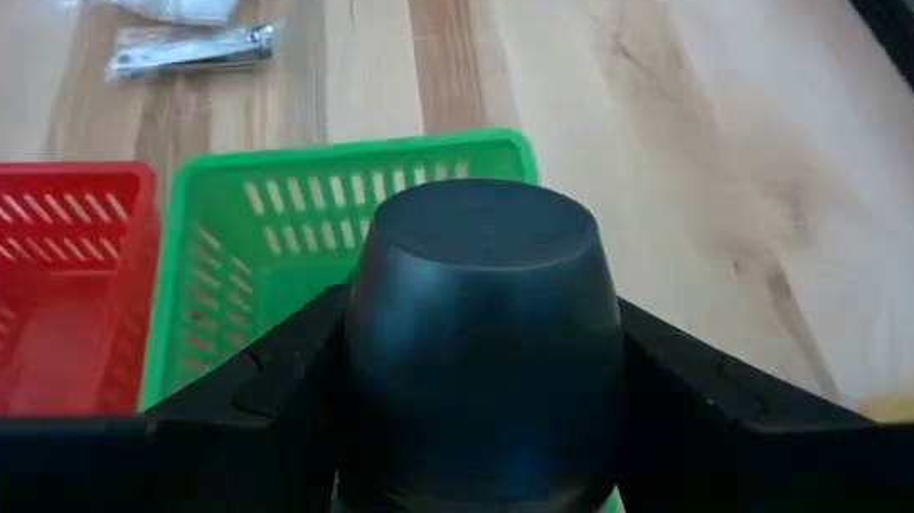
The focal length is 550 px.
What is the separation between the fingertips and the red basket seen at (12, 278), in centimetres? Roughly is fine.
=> The separation between the fingertips and the red basket seen at (12, 278) measures 20 centimeters.
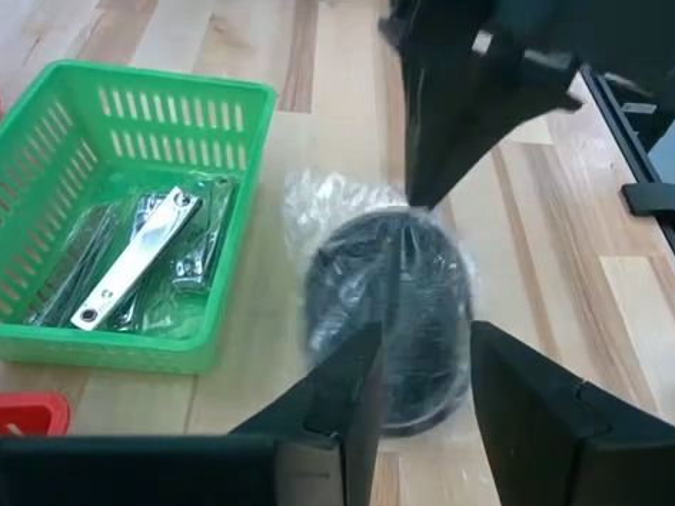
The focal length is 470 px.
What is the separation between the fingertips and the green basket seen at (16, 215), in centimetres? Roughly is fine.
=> The separation between the fingertips and the green basket measures 20 centimeters.
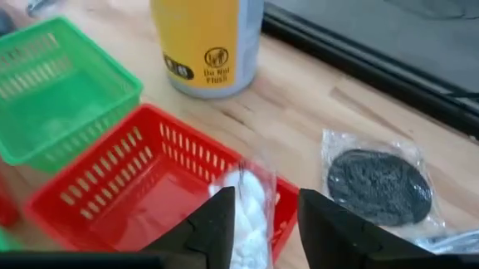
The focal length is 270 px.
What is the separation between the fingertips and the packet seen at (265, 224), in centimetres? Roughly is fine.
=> The separation between the fingertips and the packet seen at (265, 224) measures 5 centimeters.
